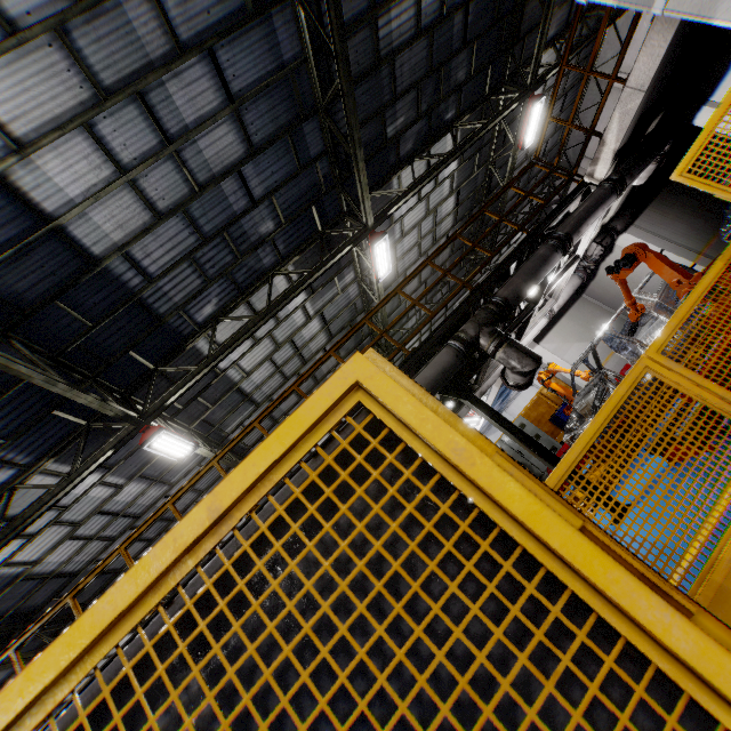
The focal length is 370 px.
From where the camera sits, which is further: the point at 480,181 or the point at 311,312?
the point at 480,181

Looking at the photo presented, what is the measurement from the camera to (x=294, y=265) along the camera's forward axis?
10.5 metres

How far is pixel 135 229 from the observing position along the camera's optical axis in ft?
22.6

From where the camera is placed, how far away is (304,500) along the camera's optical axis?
81 centimetres

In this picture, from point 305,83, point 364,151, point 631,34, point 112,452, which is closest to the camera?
point 631,34

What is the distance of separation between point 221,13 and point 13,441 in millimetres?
8954

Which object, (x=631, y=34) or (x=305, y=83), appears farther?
(x=305, y=83)

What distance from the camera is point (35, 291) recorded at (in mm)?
6355

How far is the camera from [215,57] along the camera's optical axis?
615 centimetres

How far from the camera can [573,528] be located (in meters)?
0.69

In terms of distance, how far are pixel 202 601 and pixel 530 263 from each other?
7518 millimetres

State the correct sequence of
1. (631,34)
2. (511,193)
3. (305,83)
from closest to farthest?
(631,34), (305,83), (511,193)

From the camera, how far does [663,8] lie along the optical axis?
554cm

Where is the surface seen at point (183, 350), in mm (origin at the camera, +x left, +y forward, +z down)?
(4595, 9219, -389)

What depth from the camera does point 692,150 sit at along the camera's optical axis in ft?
11.0

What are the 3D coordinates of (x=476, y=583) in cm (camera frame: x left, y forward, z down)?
(-25, 82, 49)

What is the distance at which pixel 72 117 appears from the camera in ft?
17.7

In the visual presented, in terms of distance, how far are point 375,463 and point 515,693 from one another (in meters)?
0.51

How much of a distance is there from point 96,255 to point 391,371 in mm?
7891

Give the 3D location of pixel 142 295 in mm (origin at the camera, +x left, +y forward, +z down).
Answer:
(4749, 7773, -1494)

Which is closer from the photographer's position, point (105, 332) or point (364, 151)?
point (105, 332)

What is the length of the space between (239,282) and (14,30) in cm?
542

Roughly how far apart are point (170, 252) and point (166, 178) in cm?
148
